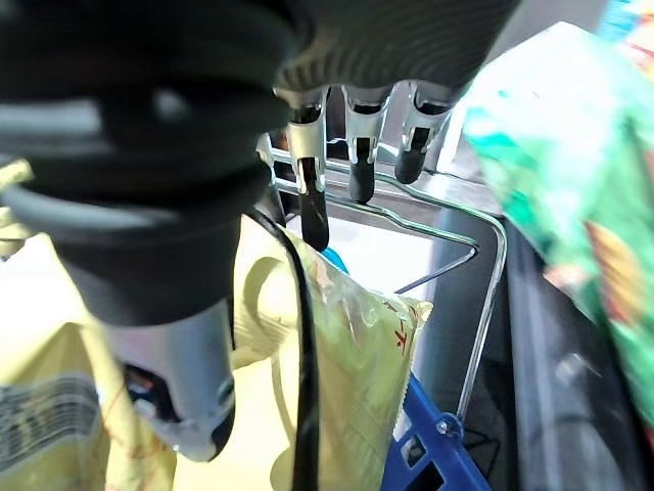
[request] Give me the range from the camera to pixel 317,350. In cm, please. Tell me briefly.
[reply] Its depth is about 12.6 centimetres.
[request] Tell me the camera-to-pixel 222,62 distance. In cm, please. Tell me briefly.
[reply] Around 4.5 centimetres.
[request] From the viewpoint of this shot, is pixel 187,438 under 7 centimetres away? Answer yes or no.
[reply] no
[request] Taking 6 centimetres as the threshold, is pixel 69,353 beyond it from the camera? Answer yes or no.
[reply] yes
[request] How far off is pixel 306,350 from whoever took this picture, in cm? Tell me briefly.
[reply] I'd estimate 12.2 centimetres.
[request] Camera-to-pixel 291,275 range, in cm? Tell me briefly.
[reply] It's 13.4 centimetres away.
